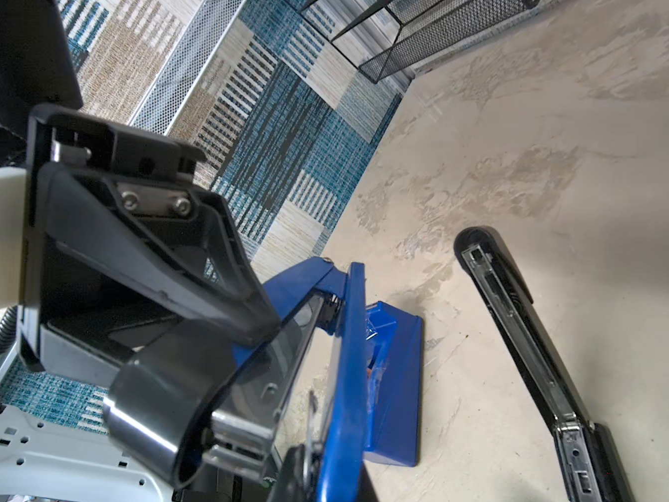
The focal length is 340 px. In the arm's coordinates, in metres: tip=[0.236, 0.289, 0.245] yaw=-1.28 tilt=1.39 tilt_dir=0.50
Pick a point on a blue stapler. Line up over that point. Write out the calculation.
Blue stapler: at (343, 374)
Where the gripper would land: (318, 467)
Error right in the picture ≈ 0.020 m
Error up in the picture ≈ 0.015 m
Picture right, in the arm's axes = (cos(yaw), sin(yaw)) = (cos(-1.28), sin(-1.28)) = (0.287, -0.958)
Picture up, in the arm's axes = (-sin(yaw), cos(yaw)) = (0.958, 0.287)
Move = error right × picture right + error up × picture up = 0.020 × (0.287, -0.958) + 0.015 × (0.958, 0.287) = (0.020, -0.015) m
Target = tip + move = (0.236, 0.289) + (0.020, -0.015) = (0.256, 0.274) m
Distance to move = √(0.020² + (-0.015)²) = 0.025 m
Lined up before moving (within 0.02 m)? 0.025 ≥ 0.02, so no
